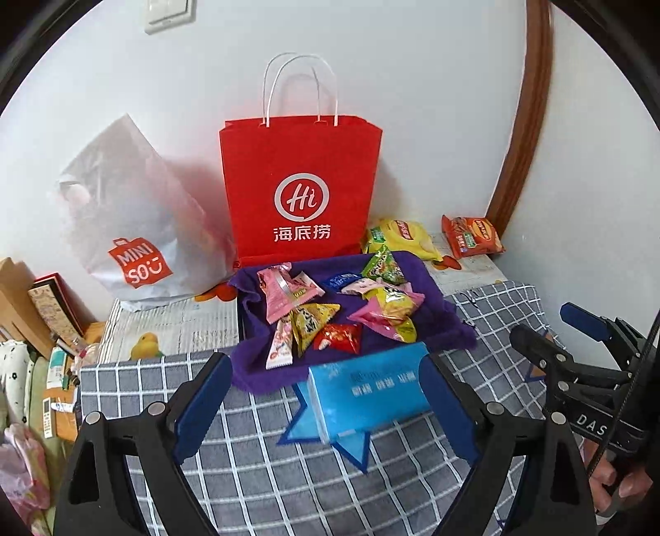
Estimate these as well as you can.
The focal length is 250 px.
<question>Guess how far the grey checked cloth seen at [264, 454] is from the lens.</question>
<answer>248 millimeters</answer>
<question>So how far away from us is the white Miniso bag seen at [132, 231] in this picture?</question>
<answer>269 millimeters</answer>
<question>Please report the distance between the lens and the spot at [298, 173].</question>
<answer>340 millimeters</answer>
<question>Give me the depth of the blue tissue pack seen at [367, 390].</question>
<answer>260 millimeters</answer>
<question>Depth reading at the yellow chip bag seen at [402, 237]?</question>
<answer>512 millimeters</answer>
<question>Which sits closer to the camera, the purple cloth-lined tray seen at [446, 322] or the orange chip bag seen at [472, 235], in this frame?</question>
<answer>the purple cloth-lined tray</answer>
